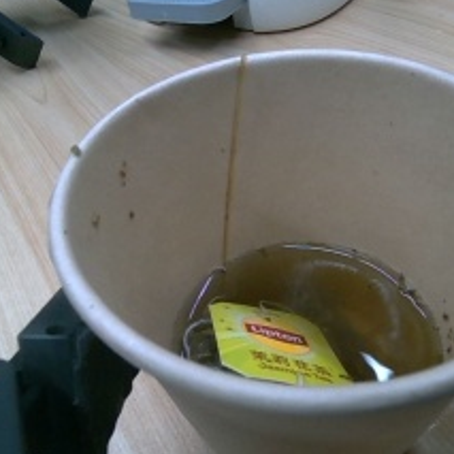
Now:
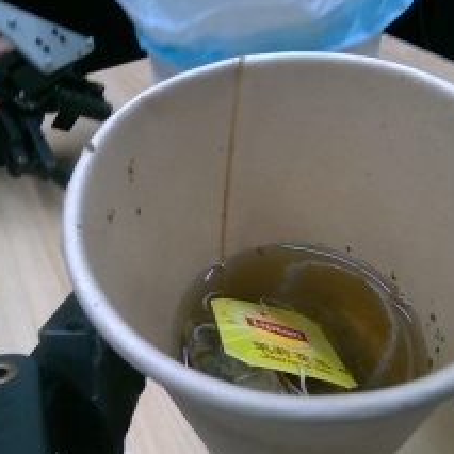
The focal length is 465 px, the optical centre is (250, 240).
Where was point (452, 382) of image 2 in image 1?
on the gripper
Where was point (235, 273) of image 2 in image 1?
moved
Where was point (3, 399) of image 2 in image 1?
on the gripper
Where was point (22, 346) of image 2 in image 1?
out of view
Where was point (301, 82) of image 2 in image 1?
moved
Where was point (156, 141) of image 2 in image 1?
moved
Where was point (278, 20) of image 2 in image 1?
out of view
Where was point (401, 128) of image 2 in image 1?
moved
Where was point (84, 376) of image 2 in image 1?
on the gripper
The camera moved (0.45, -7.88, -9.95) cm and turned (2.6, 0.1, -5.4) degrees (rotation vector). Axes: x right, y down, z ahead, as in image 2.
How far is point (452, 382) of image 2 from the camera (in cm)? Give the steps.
Match in image 1: it moves with the camera, so can't triangulate
Estimated depth ~ 5.1 cm
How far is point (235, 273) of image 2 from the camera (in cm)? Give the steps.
Match in image 1: it moved, so can't triangulate
Estimated depth ~ 13.2 cm
